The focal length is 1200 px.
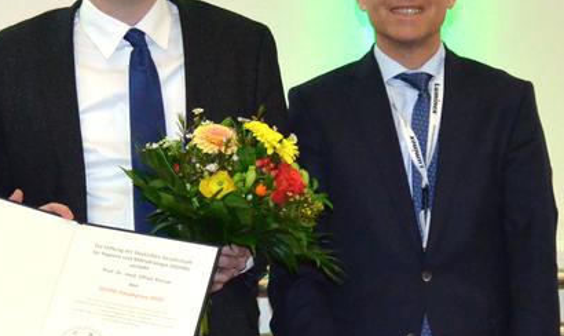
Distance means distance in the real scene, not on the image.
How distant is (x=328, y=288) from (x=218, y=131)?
0.68 meters

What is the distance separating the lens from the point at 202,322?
252 cm

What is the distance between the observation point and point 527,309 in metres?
2.91

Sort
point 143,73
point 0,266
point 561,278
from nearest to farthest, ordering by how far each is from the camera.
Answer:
point 0,266 < point 143,73 < point 561,278

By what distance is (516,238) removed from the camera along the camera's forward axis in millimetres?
2953

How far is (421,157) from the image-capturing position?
9.76 ft

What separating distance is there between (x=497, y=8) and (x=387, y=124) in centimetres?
198

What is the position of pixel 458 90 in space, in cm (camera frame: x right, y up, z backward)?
(44, 20, -304)

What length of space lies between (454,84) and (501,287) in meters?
0.51

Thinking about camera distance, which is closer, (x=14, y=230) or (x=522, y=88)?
(x=14, y=230)

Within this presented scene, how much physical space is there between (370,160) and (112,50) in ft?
2.25

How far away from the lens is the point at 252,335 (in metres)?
2.75

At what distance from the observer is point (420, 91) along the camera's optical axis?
306 cm

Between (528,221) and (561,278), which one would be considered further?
(561,278)

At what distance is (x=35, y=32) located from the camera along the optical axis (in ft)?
9.43

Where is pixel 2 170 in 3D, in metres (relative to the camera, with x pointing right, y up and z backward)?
(-0.67, -0.01, -2.81)

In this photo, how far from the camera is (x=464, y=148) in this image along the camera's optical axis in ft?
9.71

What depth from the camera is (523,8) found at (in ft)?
15.9

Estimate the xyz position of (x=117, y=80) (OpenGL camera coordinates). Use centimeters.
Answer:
(-39, 21, -283)

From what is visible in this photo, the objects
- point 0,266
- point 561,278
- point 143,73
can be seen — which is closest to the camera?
point 0,266

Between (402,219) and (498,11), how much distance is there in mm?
2132

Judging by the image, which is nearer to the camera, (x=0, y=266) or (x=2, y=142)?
(x=0, y=266)

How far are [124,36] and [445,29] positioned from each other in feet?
7.13
